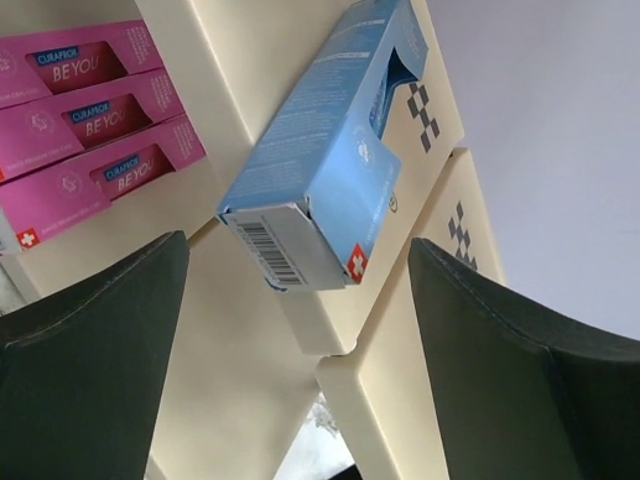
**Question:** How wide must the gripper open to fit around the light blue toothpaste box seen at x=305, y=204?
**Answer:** Around 4.9 cm

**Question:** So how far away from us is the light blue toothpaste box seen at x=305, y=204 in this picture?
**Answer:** Around 13.0 cm

